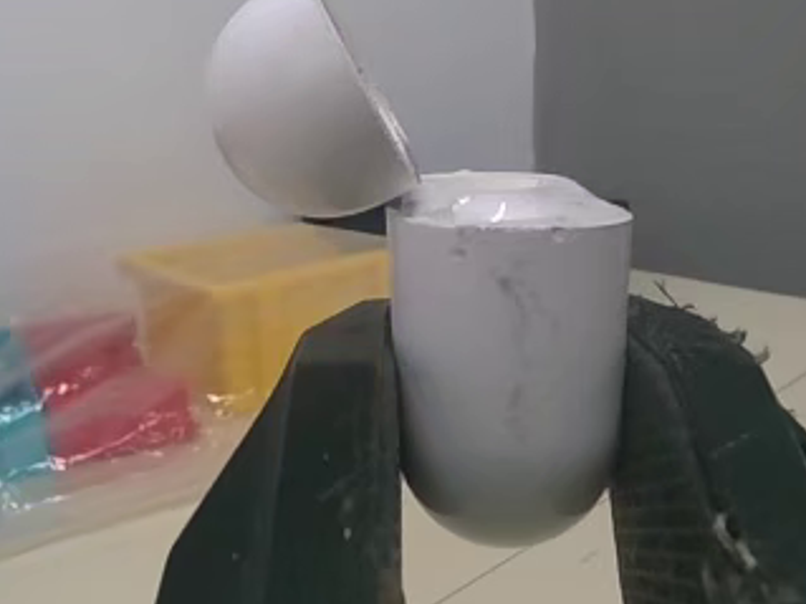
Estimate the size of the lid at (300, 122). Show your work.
True size ≈ 1.9 cm
Edge pixels: (235, 16), (355, 212)
Apparent size = √((355 − 235)² + (212 − 16)²) = 230 px
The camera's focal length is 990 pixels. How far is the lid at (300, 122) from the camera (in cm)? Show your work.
Distance = focal length × true size ÷ apparent size = 990 × 1.9 ÷ 230 = 8.2 cm
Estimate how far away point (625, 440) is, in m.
0.08
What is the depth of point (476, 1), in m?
0.92
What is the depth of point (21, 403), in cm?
48.6
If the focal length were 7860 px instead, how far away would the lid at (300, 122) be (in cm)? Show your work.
Distance = focal length × true size ÷ apparent size = 7860 × 1.9 ÷ 230 = 64.9 cm
